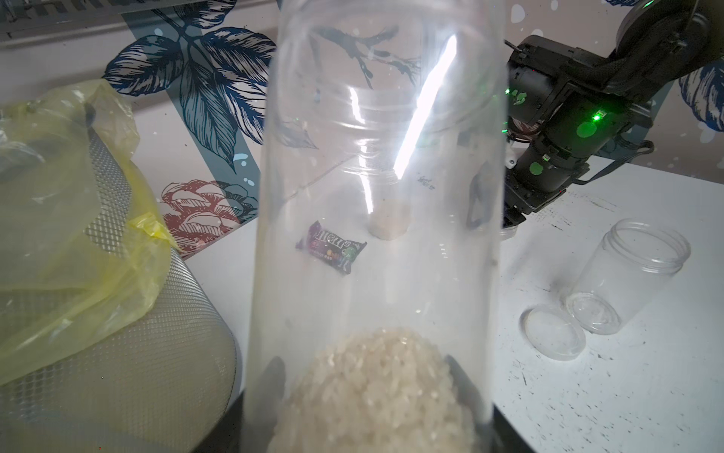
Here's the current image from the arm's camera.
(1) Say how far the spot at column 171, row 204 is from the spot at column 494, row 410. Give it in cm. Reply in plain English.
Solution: Just about 56.2 centimeters.
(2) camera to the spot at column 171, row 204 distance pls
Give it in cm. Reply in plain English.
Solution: About 47.0 centimeters from the camera.
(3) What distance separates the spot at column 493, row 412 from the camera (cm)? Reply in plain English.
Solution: It's about 7.1 centimeters away.
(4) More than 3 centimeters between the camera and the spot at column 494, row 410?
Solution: yes
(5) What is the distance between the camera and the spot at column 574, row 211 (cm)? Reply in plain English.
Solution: About 43.2 centimeters from the camera.
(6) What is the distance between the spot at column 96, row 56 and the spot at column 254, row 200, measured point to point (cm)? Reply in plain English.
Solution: It comes to 30.6 centimeters.
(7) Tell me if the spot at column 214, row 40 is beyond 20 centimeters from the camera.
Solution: yes
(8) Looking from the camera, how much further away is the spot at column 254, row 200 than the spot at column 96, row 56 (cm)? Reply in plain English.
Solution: The gap is 22.2 centimeters.
